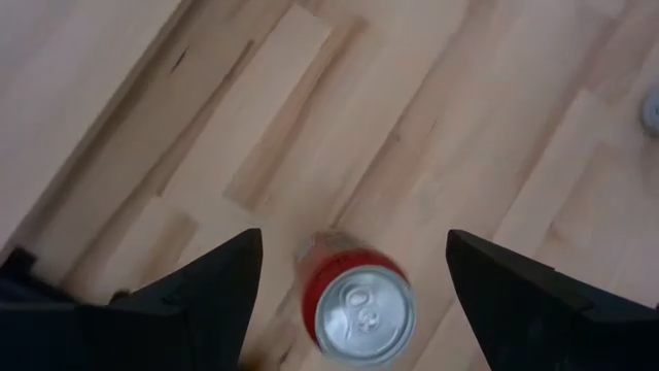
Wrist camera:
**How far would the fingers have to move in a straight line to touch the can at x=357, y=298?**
7.5 centimetres

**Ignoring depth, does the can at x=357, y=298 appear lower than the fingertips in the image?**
yes

